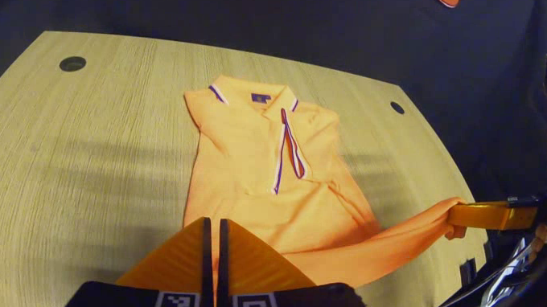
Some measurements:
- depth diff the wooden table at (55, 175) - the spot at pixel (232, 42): -32.5 centimeters.
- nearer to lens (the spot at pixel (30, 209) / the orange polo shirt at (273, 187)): The spot at pixel (30, 209).
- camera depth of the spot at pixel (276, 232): 31.8 centimeters.
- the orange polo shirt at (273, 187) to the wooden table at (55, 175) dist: 29.5 centimeters.
